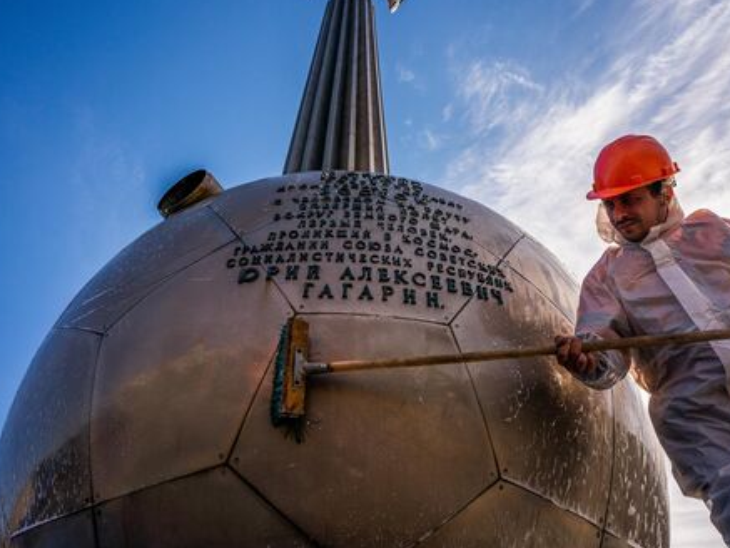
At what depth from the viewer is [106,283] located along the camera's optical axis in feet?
13.5

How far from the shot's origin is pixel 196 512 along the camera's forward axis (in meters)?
2.85

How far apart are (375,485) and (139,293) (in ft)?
5.74

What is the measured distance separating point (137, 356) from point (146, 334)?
131 millimetres

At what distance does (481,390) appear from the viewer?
3.15m

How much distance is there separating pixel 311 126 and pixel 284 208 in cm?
488

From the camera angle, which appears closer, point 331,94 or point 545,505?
point 545,505

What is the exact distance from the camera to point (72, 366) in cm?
361

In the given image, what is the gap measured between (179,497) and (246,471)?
31 cm

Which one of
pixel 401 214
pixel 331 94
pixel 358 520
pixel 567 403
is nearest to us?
pixel 358 520

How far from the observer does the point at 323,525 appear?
280 cm

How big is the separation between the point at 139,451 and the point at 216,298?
0.83 meters

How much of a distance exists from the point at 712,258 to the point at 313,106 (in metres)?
6.53

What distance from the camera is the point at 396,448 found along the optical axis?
9.54 ft

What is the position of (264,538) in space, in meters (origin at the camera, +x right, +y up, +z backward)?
(-0.41, -1.10, -2.80)

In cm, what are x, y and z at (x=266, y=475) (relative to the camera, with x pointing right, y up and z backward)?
(-42, -85, -285)

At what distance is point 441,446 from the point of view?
9.70ft

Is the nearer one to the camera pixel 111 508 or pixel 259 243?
pixel 111 508

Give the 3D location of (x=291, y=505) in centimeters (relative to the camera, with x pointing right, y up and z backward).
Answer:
(-31, -96, -281)

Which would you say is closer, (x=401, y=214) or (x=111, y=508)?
(x=111, y=508)

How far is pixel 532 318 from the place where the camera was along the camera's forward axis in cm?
366

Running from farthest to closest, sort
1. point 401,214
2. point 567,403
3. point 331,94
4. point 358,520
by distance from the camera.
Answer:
1. point 331,94
2. point 401,214
3. point 567,403
4. point 358,520

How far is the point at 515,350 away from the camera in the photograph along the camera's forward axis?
10.4 ft
